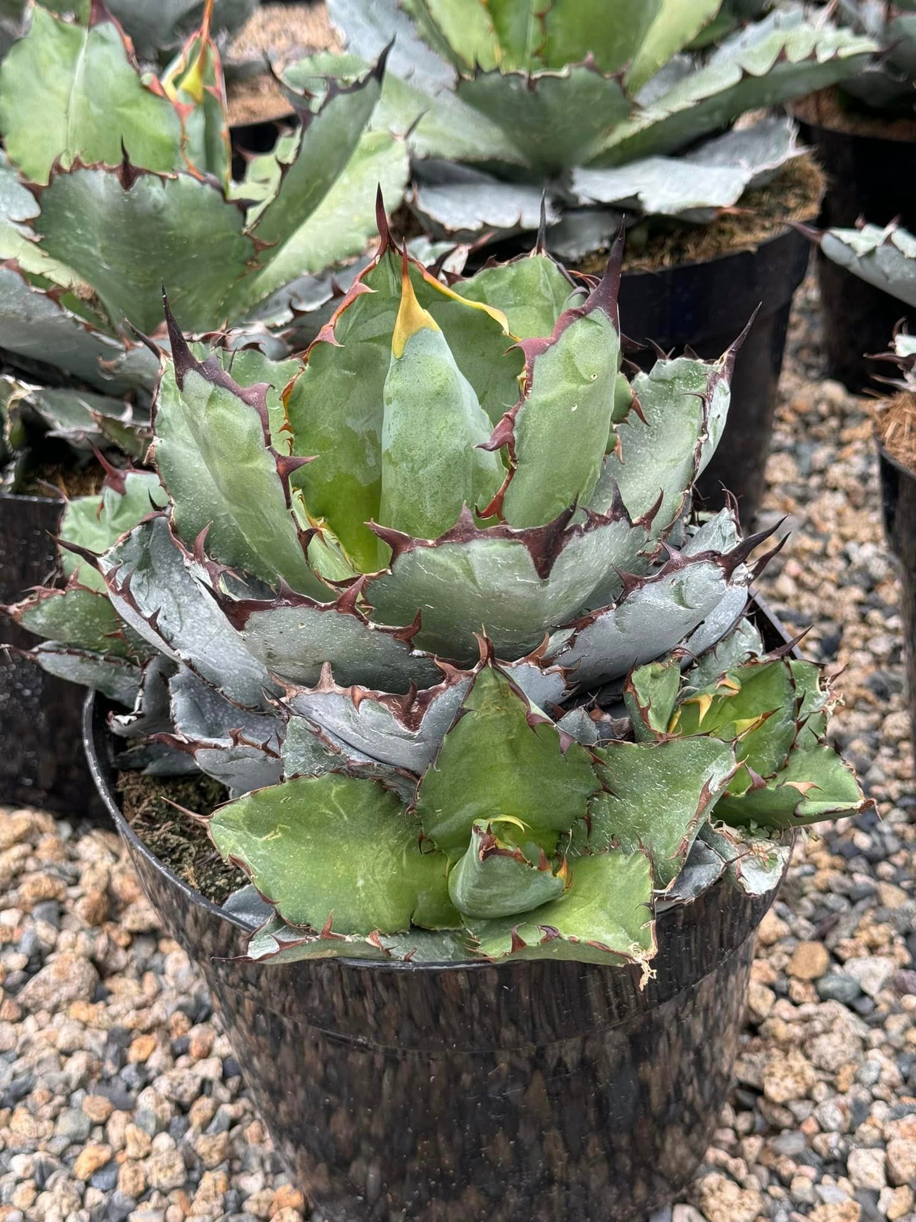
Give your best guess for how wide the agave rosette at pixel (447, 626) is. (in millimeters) It measures about 257 mm.
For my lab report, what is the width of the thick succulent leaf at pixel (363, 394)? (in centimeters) I'd estimate 6.9 cm.
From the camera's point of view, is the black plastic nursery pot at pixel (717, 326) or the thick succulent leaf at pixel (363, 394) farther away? Farther: the black plastic nursery pot
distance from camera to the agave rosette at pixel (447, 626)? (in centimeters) Its depth is about 64.5 cm.
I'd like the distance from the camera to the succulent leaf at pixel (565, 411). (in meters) 0.631 m from the camera.
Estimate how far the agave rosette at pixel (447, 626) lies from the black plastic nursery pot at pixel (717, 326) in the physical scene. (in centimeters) Close to 54.0 cm.
